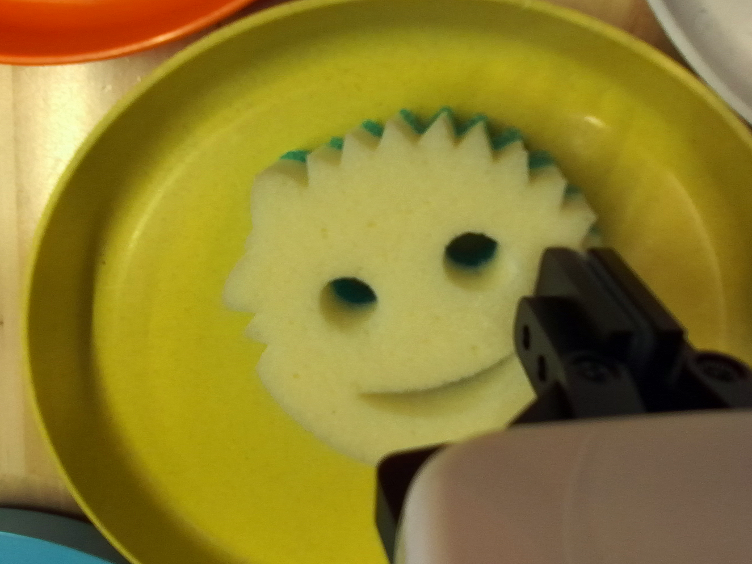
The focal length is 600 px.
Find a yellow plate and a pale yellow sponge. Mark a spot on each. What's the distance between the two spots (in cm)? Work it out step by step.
Yellow plate: pixel (216, 492), depth ≈ 24.6 cm
Pale yellow sponge: pixel (409, 222), depth ≈ 15.3 cm
Gap in the image plane ≈ 11.8 cm
Depth gap = 24.6 − 15.3 = 9.3 cm
Distance = √(gap in the image plane² + depth gap²) = √(11.8² + 9.3²) = 15.0 cm
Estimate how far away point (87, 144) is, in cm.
16.6
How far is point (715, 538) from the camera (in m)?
0.06
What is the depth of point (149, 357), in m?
0.22
